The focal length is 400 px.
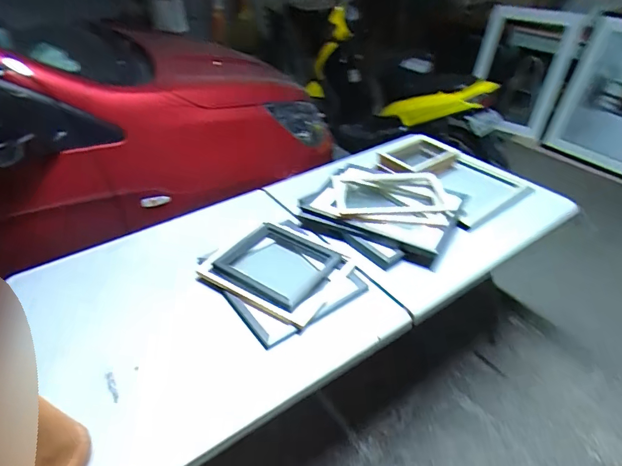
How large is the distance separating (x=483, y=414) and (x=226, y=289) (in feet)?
3.748

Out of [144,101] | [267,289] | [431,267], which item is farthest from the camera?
[144,101]

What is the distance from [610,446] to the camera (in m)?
1.428

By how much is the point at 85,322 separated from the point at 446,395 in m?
1.294

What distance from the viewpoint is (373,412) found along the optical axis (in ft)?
5.021

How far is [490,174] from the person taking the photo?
157.5cm

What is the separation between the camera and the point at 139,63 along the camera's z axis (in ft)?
5.641

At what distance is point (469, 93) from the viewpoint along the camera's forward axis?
230.7cm

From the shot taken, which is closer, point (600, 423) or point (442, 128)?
point (600, 423)

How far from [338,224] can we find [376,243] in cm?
12.2

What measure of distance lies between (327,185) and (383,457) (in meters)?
0.960

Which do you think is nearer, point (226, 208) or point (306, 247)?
point (306, 247)

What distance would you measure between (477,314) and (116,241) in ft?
4.781

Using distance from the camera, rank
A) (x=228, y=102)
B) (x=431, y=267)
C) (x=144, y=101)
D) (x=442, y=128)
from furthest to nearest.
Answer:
(x=442, y=128) → (x=228, y=102) → (x=144, y=101) → (x=431, y=267)

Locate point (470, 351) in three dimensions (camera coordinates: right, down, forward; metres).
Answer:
(0.665, 0.497, 1.694)

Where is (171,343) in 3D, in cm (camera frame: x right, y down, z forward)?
(-35.2, 27.8, 102.1)

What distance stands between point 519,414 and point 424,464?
0.452 meters

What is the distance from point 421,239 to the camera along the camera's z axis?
1145 millimetres

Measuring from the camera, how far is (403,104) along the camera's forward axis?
8.308ft

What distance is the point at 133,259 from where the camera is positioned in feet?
3.714

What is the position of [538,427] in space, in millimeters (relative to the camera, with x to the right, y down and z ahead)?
(840, 718, 1493)

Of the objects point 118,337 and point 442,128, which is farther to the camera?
point 442,128

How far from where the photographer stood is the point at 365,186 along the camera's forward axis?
1348mm
